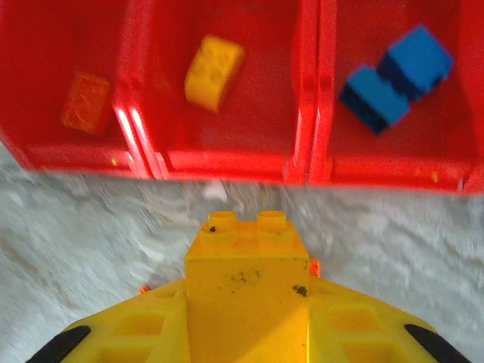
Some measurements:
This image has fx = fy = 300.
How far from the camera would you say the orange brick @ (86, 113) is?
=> 10.2 in.
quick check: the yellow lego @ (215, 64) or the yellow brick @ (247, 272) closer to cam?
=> The yellow brick.
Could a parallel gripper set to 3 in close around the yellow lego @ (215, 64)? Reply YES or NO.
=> YES.
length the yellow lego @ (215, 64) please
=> 2.3 in.
